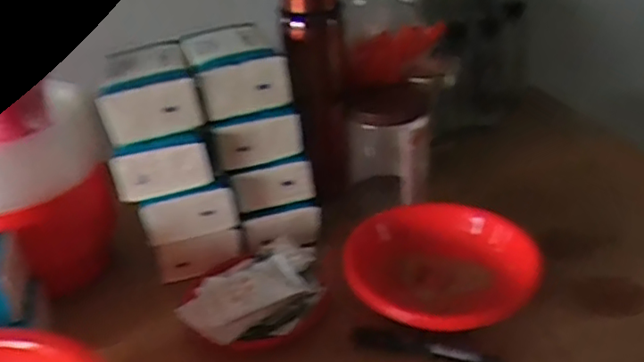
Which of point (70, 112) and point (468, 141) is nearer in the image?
point (70, 112)

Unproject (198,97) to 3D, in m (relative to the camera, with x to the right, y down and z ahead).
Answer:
(-0.124, -0.084, 0.618)

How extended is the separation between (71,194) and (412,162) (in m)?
0.39

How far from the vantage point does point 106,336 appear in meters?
0.61

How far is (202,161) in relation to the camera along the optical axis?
0.63 m

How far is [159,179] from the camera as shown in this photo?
2.075 ft

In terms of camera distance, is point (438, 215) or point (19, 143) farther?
point (438, 215)

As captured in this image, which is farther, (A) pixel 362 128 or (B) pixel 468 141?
(B) pixel 468 141

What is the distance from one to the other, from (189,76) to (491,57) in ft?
1.55

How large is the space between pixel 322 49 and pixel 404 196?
7.98 inches

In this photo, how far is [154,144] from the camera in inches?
25.02

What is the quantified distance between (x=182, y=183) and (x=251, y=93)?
118mm

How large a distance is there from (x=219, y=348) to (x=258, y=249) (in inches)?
6.16

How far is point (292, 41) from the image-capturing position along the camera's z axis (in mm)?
720

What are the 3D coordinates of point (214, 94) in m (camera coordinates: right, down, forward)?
(-0.108, -0.087, 0.620)

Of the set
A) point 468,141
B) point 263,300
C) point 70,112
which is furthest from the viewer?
point 468,141

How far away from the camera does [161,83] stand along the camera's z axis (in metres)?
0.60

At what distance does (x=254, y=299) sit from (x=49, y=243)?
0.24 meters

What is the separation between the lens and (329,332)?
1.933ft

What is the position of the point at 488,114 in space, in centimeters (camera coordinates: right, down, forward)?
(24.4, -9.8, 90.7)

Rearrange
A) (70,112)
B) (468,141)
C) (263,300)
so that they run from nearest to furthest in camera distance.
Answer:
1. (263,300)
2. (70,112)
3. (468,141)

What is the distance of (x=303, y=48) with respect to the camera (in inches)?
28.28

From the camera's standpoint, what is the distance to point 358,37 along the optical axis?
0.76 m
